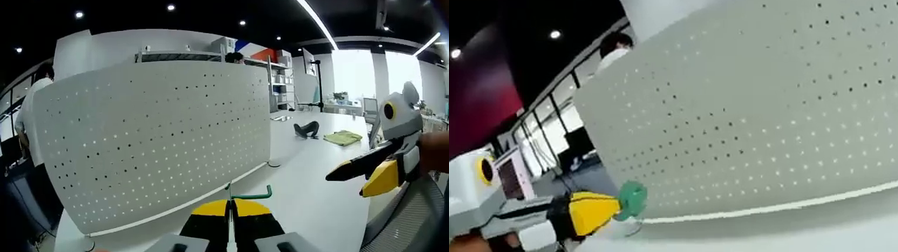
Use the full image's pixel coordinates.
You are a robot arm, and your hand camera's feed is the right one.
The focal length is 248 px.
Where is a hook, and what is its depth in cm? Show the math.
Location: (631, 198)
Edges: (630, 217), (634, 181)
Apparent span = √((634 − 630)² + (217 − 181)²) = 36 px
Real span ≈ 3.6 cm
Distance = focal length × real span ÷ apparent span = 248 × 3.6 ÷ 36 = 24.8 cm
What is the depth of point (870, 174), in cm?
30.7
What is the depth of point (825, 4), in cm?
24.3
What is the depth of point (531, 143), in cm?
538.1
